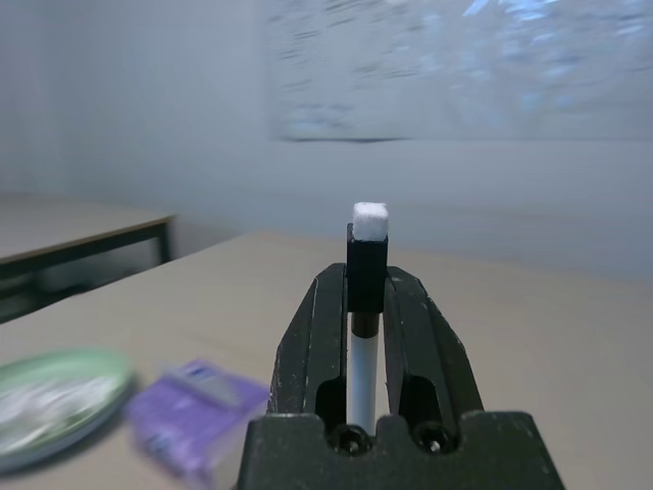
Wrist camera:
The depth of the wall poster seen at (459, 66) is 1.2 m.
As the crow flies, the point at (63, 54) to the wall poster seen at (459, 66) is 2.1 m.
The direct distance between the point at (526, 300) and the point at (26, 113) works out to 2.9 m.
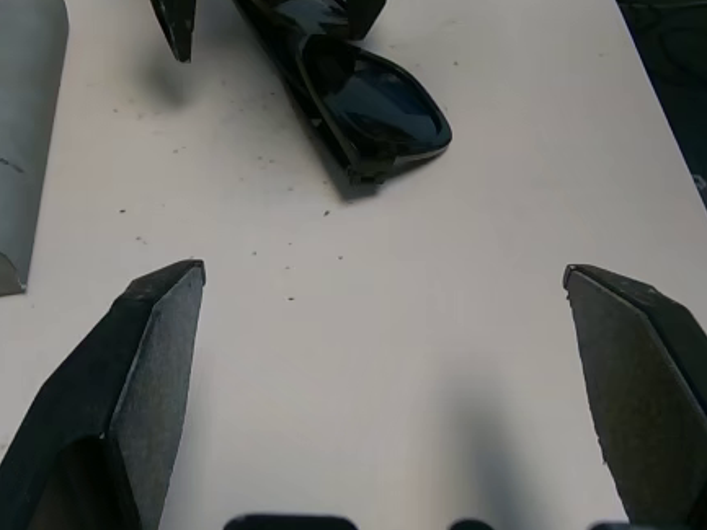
The depth of the sunglasses seen at (348, 97) is 0.2 m.
As the crow flies, the sunglasses seen at (348, 97) to the point at (382, 401) is 0.1 m.
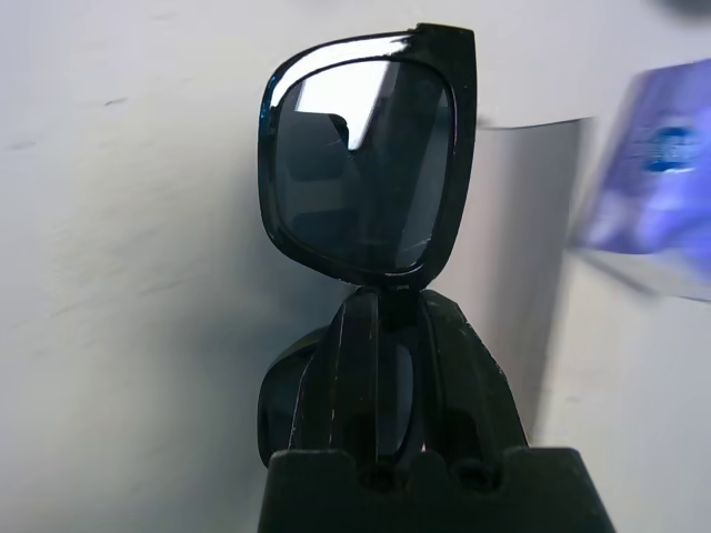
The depth of the black sunglasses seen at (362, 168) is 0.1 m.
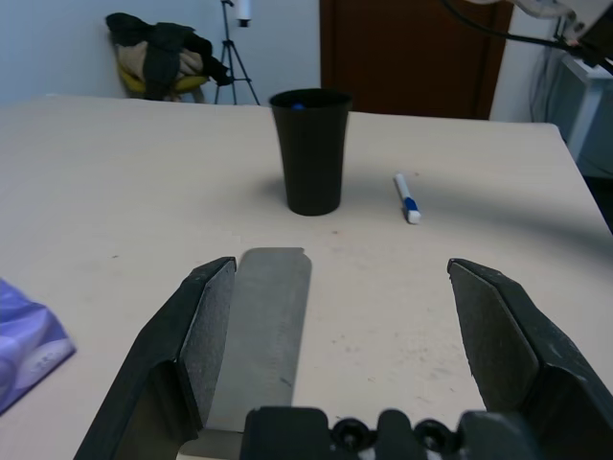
The depth of the tripod seen at (232, 59) is 2.3 m.
